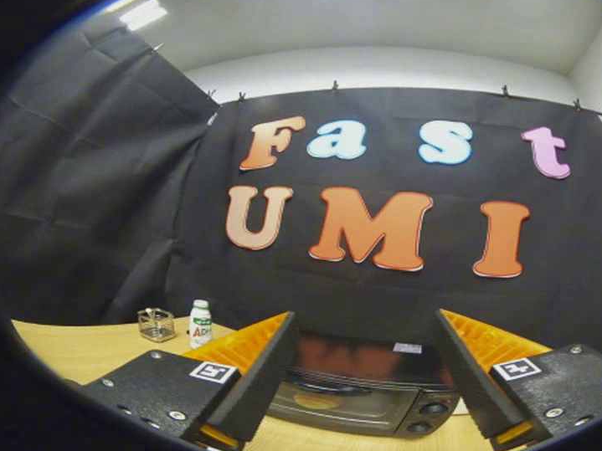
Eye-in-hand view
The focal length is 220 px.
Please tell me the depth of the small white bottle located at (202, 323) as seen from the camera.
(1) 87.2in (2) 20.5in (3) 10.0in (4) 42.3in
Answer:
(2)
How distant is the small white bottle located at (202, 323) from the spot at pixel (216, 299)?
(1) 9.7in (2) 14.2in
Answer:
(2)
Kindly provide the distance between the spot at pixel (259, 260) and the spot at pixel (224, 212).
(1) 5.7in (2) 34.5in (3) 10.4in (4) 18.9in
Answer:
(3)
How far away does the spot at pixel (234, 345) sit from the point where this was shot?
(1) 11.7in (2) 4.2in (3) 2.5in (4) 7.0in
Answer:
(2)
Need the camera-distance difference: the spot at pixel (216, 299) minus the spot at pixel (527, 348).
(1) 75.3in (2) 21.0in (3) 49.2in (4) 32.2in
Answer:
(4)
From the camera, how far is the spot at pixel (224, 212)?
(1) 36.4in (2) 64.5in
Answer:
(1)
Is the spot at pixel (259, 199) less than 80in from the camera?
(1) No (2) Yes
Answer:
(2)
